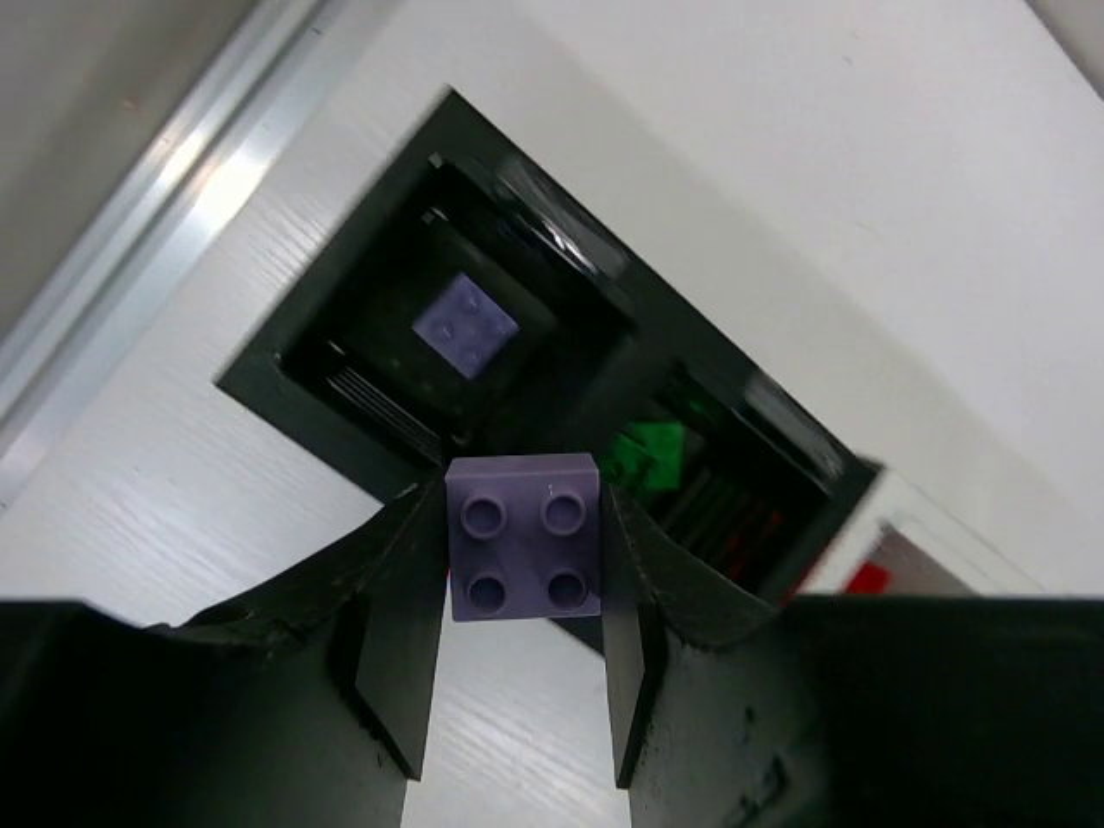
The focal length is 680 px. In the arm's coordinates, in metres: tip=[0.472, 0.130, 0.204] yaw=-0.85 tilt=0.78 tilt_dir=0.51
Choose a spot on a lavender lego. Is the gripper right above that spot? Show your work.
Lavender lego: at (521, 544)
Spot straight below the gripper: (524, 495)
Error right in the image ≈ -0.002 m
Error up in the image ≈ -0.009 m
Image right, in the arm's axes = (cos(yaw), sin(yaw)) = (cos(-0.85), sin(-0.85)) = (0.660, -0.751)
Image up, in the arm's axes = (-sin(yaw), cos(yaw)) = (0.751, 0.660)
Move = error right × image right + error up × image up = -0.002 × (0.660, -0.751) + (-0.009) × (0.751, 0.660) = (-0.008, -0.004) m
Goal = tip + move = (0.472, 0.130) + (-0.008, -0.004) = (0.464, 0.126) m
Length of the move = √((-0.008)² + (-0.004)²) = 0.009 m
Lined up (within 0.02 m)? 0.009 < 0.02, so yes
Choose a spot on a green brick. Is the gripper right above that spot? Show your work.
Green brick: at (647, 459)
Spot straight below the gripper: (524, 495)
Error right in the image ≈ 0.082 m
Error up in the image ≈ -0.022 m (measured parallel to the ground, though from here the point appears above the landing spot)
Image right, in the arm's axes = (cos(yaw), sin(yaw)) = (cos(-0.85), sin(-0.85)) = (0.660, -0.751)
Image up, in the arm's axes = (-sin(yaw), cos(yaw)) = (0.751, 0.660)
Move = error right × image right + error up × image up = 0.082 × (0.660, -0.751) + (-0.022) × (0.751, 0.660) = (0.038, -0.076) m
Goal = tip + move = (0.472, 0.130) + (0.038, -0.076) = (0.510, 0.054) m
Length of the move = √(0.038² + (-0.076)²) = 0.085 m
Lined up (within 0.02 m)? 0.085 ≥ 0.02, so no
